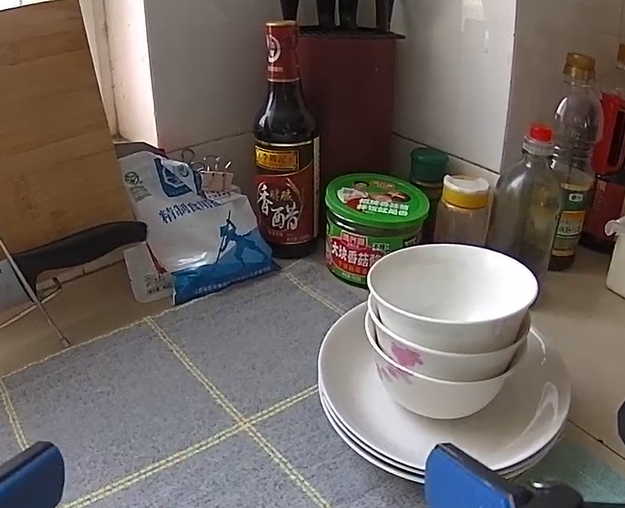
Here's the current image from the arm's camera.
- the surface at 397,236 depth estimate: 52.5 cm.
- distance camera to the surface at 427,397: 33.7 cm.
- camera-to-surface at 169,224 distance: 51.9 cm.
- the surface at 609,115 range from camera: 57.5 cm.
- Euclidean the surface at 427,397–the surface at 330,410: 6.3 cm.
